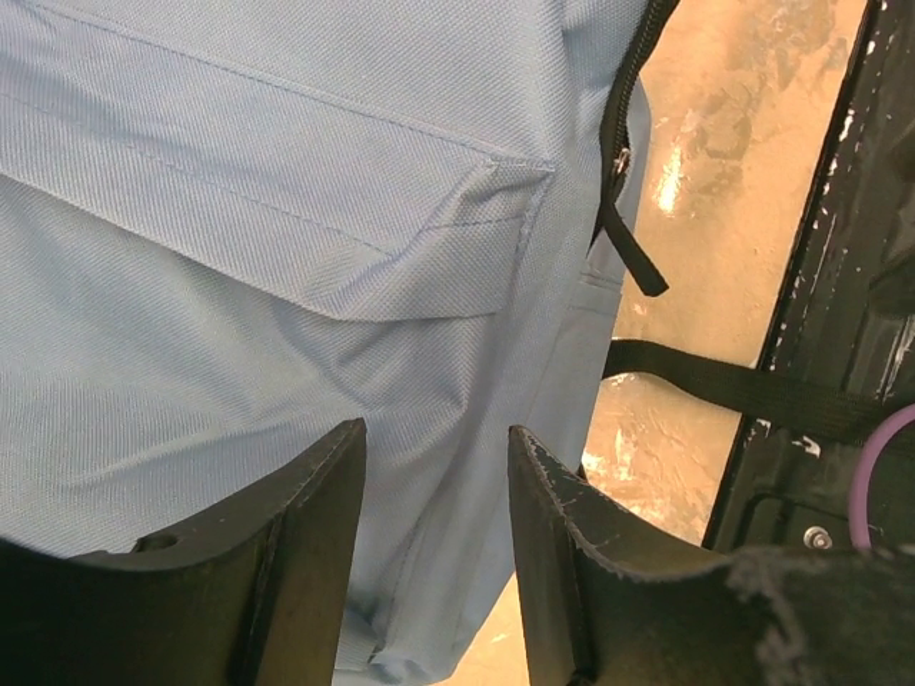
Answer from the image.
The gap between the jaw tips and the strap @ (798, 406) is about 24.2 centimeters.
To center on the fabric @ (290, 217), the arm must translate left.
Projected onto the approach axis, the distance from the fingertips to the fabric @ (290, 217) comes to 5.3 centimeters.
